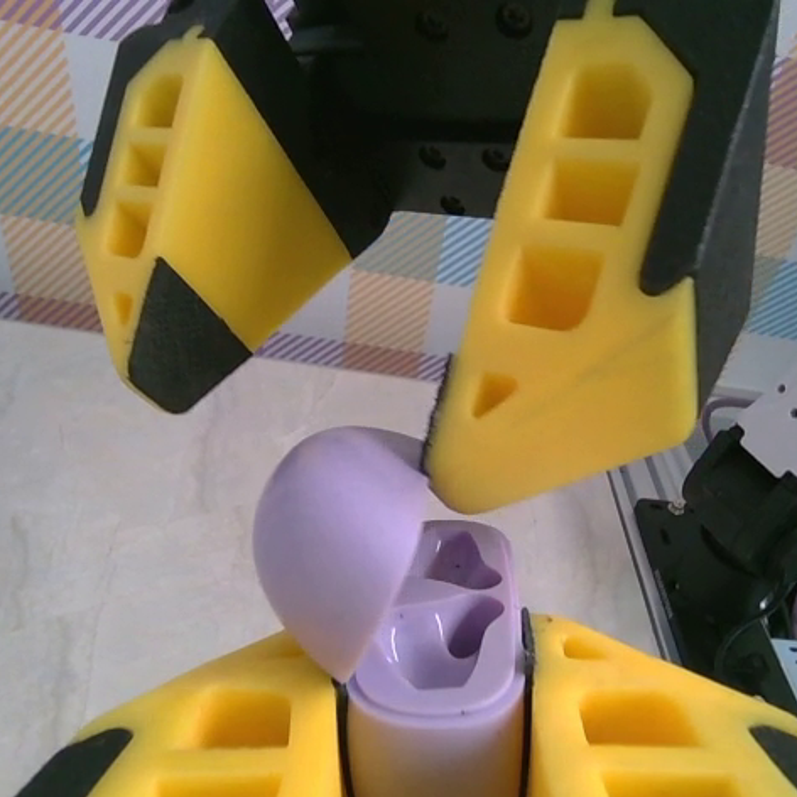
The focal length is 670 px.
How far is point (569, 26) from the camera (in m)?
0.081
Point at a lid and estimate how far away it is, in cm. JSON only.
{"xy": [340, 510], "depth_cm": 6.8}
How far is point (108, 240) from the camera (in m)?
0.117
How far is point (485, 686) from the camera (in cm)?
6.5
